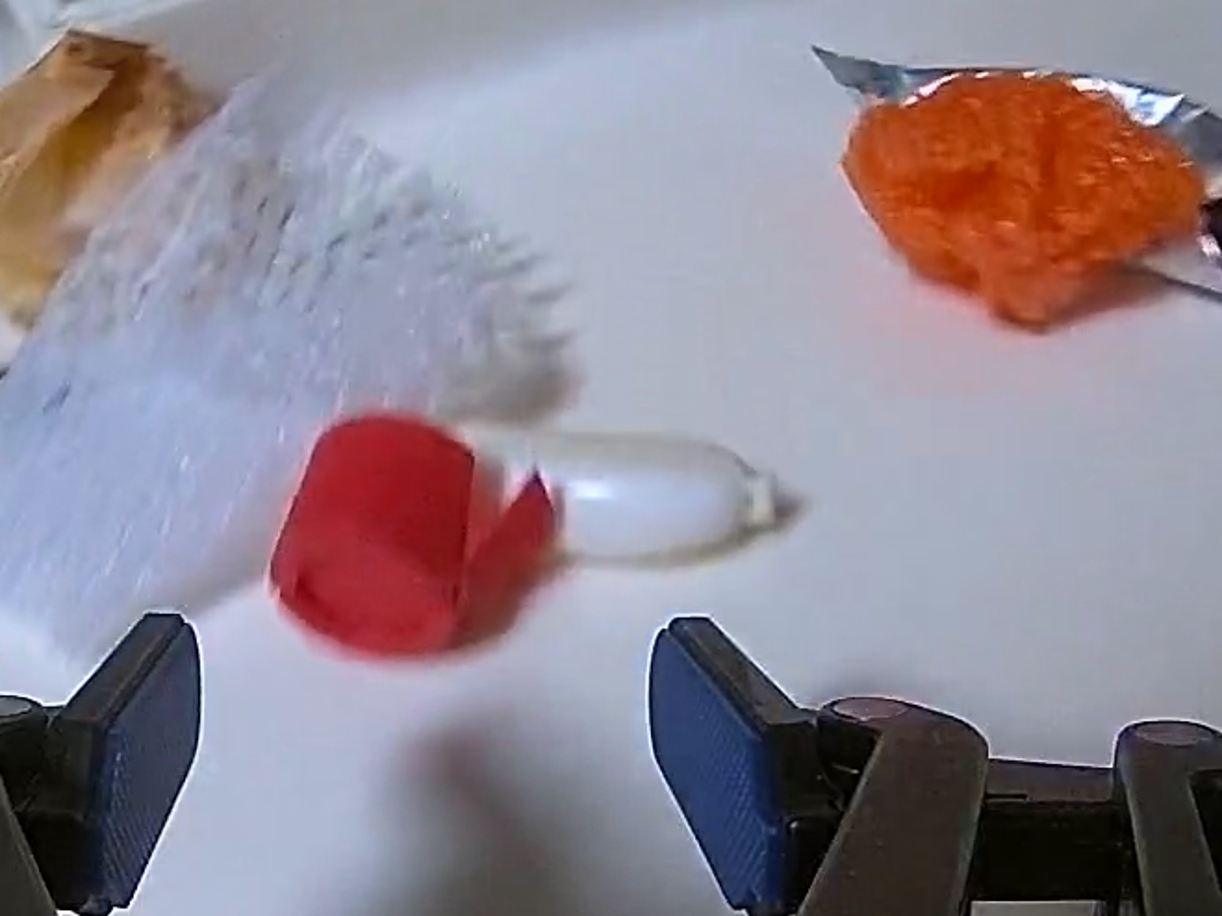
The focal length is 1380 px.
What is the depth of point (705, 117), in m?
0.374
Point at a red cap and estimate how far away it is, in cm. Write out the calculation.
Position in the image: (399, 551)
Opposite edges: (353, 648), (460, 442)
Size in pixels = sqrt((460 - 353)^2 + (648 - 442)^2) = 232 px
True size ≈ 3.9 cm
Depth = focal length * true size / size in pixels = 1380 * 3.9 / 232 = 23.2 cm
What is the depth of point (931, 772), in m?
0.084
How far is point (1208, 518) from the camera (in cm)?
22.1
